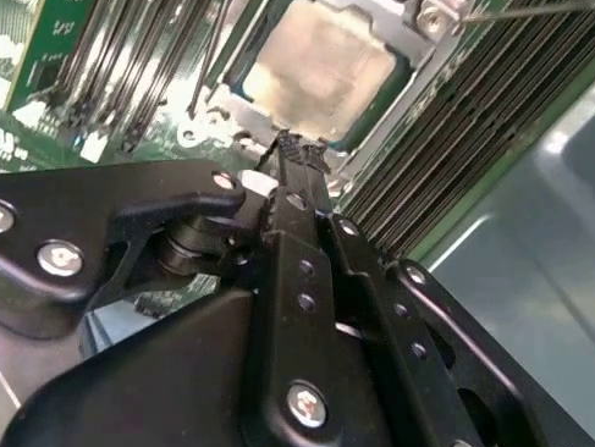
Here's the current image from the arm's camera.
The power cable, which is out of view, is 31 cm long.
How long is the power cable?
31 cm

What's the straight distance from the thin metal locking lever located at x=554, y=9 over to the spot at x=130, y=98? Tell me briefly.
Estimated: 15 cm.

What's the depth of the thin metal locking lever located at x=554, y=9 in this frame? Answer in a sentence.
It's about 17 cm away.

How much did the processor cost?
The photo can't tell.

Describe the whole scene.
A black robotic gripper with silver screws reaches over a green circuit board. Near its fingertips is a processor with a pale metal top, held in a metal frame. Rows of long dark slots run along both sides of the processor, and a smooth grey surface is visible at the right.

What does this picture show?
It shows a black gripper closing in on the edge of a processor socket on a green computer motherboard.

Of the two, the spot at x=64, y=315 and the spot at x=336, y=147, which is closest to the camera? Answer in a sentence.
The spot at x=64, y=315 is in front.

